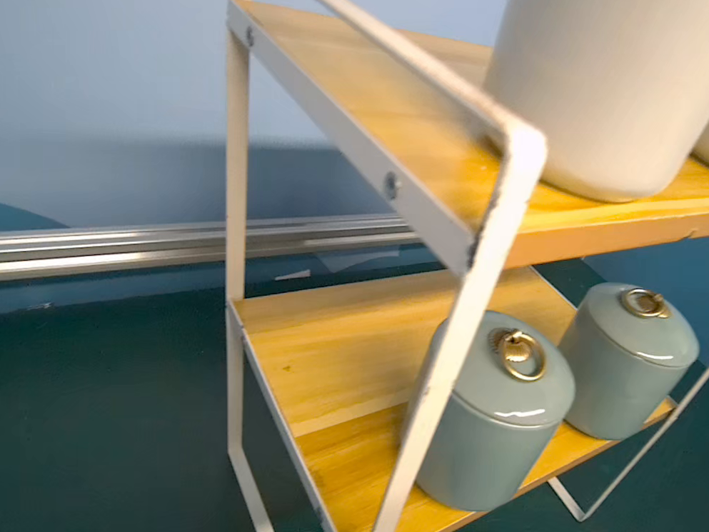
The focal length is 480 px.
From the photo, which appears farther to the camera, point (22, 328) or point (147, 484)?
point (22, 328)

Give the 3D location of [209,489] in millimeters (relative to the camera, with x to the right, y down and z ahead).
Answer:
(-114, 170, 394)

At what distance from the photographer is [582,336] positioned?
0.28m

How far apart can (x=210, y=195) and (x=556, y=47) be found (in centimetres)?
48.5

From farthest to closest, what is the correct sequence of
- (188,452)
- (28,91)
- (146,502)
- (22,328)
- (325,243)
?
1. (325,243)
2. (22,328)
3. (28,91)
4. (188,452)
5. (146,502)

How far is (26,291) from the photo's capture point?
523 mm

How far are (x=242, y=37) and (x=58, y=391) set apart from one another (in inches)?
13.89

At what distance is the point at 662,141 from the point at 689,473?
1.688 feet

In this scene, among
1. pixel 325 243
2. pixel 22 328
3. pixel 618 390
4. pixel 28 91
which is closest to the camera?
pixel 618 390

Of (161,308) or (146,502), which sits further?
(161,308)

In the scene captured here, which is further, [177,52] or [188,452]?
[177,52]

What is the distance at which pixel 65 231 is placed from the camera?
486 mm

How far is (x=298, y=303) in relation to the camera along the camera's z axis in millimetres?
351

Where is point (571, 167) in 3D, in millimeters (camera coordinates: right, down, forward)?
(66, -27, 140)

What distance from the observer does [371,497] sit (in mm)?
241

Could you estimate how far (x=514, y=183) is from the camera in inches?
4.05

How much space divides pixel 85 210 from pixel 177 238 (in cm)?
9.2

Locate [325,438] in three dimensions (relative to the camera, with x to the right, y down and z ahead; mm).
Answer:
(-14, 91, 264)

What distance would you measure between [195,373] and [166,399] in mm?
35

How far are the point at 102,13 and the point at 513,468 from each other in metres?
0.45

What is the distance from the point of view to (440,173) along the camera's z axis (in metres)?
0.14

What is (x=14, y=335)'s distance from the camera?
0.49m

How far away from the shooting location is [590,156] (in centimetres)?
13.6
